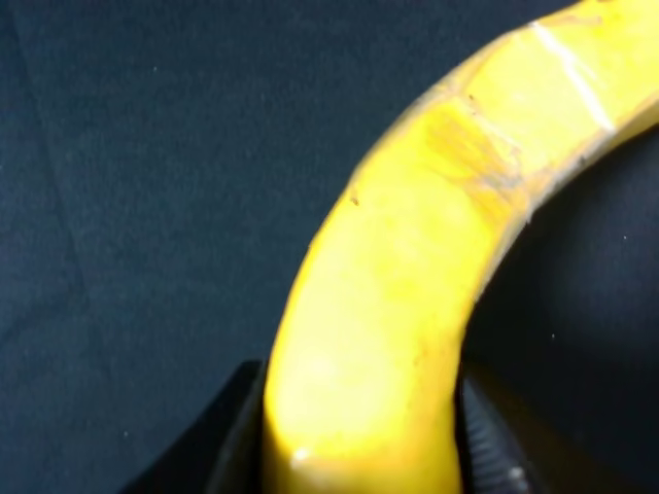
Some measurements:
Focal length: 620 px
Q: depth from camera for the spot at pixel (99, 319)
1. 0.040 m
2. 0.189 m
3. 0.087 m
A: 2
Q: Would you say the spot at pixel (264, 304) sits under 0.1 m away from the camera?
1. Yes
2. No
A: 2
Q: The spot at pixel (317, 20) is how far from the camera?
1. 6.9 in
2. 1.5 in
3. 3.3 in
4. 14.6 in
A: 1
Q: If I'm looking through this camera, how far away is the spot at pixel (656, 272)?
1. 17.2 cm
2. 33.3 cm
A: 1
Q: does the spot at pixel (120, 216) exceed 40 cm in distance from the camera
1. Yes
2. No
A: 2
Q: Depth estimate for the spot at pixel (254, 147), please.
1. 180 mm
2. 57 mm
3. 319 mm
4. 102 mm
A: 1
